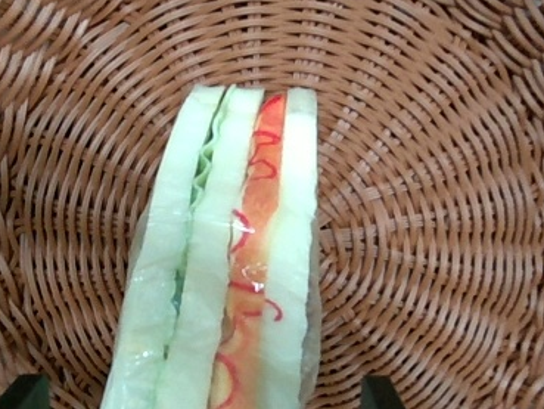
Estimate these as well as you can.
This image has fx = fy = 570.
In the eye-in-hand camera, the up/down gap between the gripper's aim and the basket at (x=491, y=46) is 10.3 centimeters up.
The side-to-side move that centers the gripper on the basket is 10.5 centimeters to the right.
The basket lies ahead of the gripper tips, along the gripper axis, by 7.3 centimeters.
